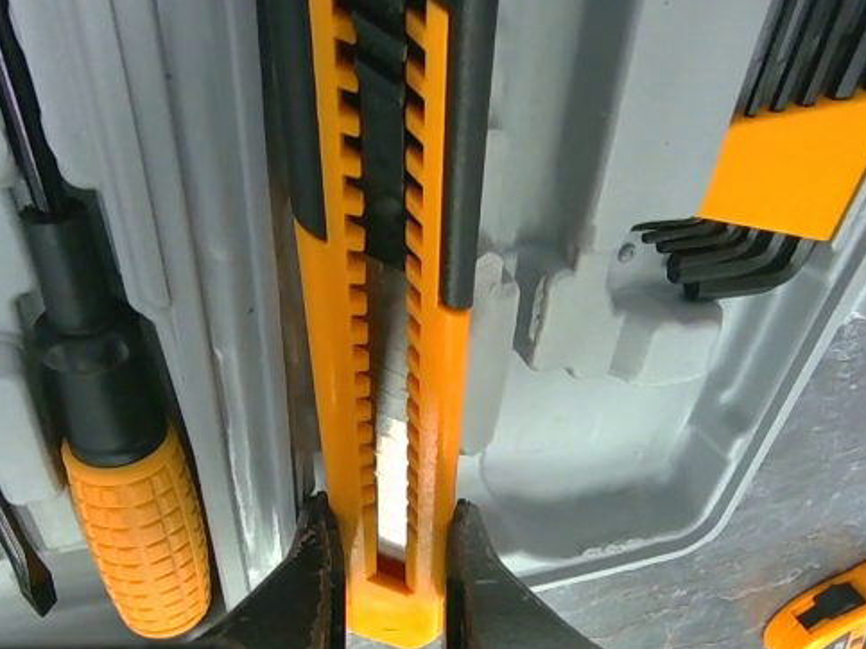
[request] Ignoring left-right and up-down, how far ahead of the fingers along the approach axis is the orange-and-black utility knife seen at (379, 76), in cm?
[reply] about 0.6 cm
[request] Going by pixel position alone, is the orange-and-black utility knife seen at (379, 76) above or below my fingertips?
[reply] above
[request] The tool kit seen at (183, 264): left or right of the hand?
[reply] left
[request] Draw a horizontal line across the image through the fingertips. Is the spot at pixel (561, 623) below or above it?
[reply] below
